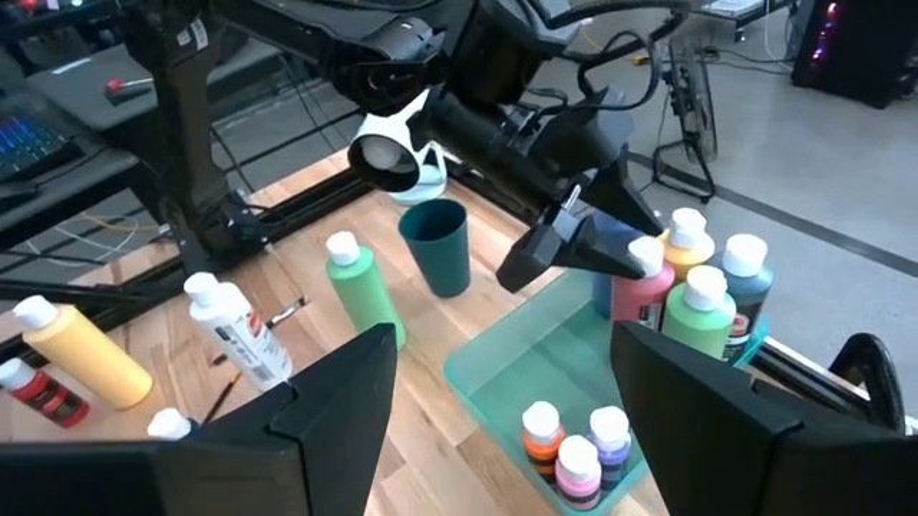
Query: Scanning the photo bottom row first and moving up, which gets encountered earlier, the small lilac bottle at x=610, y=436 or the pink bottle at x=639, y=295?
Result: The small lilac bottle.
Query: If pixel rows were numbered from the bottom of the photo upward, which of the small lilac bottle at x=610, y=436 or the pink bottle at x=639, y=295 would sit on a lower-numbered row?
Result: The small lilac bottle.
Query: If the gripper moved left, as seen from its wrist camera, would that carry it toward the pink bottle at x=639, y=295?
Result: No.
